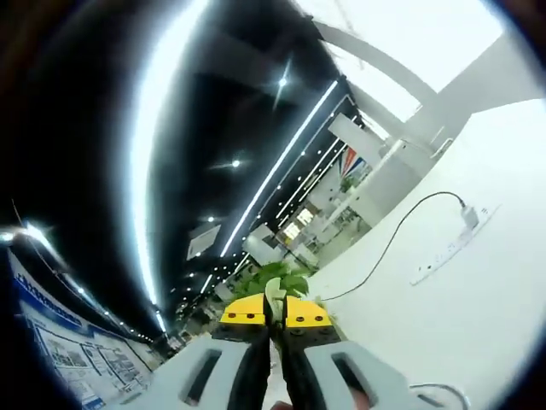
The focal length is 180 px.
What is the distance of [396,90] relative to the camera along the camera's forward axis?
1866 millimetres

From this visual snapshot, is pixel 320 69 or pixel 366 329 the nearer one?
pixel 366 329

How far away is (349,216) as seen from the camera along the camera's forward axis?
4.294 m

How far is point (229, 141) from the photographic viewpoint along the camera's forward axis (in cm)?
274.2

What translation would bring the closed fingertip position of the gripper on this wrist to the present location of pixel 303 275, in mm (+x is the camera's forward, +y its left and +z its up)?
(451, -56, -161)

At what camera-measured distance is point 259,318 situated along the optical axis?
0.249 ft

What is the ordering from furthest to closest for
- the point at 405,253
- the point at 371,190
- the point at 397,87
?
the point at 397,87, the point at 371,190, the point at 405,253

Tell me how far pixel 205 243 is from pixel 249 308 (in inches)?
172.73

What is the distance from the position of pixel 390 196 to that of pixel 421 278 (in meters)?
1.202

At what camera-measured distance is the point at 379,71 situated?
169.8 cm

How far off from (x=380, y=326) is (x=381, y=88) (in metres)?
3.397

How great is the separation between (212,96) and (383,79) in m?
2.478

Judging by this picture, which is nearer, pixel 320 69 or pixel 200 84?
pixel 200 84

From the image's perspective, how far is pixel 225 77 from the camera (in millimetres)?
1755

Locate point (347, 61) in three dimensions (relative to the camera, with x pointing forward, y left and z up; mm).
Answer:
(2187, -1115, 2588)

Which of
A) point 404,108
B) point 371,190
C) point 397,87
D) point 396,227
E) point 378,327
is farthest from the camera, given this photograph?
point 404,108

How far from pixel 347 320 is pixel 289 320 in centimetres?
50.4

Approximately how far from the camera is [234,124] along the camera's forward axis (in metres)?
2.539

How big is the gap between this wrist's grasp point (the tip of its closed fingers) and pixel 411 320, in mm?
321

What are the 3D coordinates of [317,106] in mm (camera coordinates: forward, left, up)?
(3522, -772, 2351)

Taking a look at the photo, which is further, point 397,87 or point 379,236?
point 397,87

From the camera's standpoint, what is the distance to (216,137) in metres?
2.498

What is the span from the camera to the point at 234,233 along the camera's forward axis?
4964 mm

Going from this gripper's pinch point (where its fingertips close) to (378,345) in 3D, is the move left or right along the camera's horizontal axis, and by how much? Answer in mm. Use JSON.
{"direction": "right", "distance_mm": 191}

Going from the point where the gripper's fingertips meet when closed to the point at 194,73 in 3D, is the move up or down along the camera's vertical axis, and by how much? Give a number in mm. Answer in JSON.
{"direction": "up", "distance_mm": 1618}

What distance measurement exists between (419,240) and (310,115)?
3.924m

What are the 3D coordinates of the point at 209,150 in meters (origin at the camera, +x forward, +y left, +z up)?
(2.594, 1.176, 0.960)
